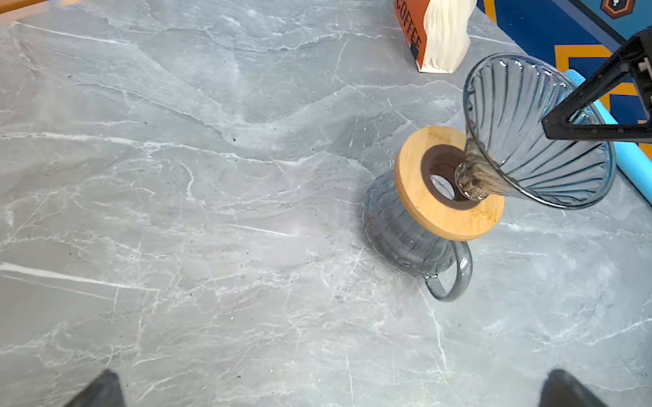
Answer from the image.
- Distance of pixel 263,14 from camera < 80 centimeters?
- Yes
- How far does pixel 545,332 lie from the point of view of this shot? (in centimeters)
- Approximately 45.4 centimeters
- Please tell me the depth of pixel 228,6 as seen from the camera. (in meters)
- Approximately 0.531 meters
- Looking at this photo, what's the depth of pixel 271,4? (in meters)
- Approximately 0.552 meters
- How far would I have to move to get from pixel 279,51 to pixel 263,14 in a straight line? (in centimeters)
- Approximately 6.2 centimeters
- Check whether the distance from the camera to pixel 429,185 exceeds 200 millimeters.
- Yes
